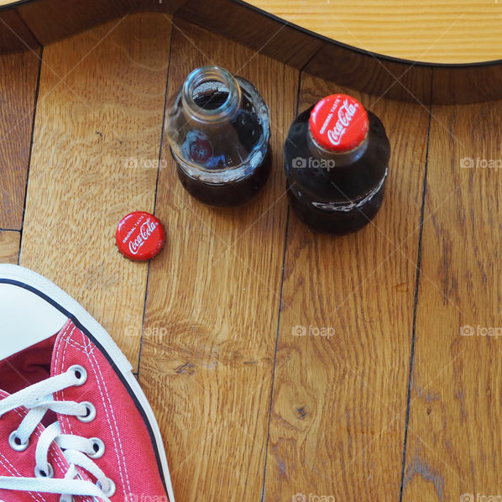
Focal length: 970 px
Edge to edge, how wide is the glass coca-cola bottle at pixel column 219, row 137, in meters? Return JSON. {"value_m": 0.052}
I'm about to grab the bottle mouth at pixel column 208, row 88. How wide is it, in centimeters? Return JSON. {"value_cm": 2.8}
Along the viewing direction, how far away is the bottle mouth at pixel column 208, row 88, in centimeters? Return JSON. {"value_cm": 49.6}
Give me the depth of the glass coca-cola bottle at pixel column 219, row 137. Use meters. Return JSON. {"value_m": 0.495}
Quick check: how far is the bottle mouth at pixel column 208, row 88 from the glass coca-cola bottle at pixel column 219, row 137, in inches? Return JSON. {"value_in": 1.0}
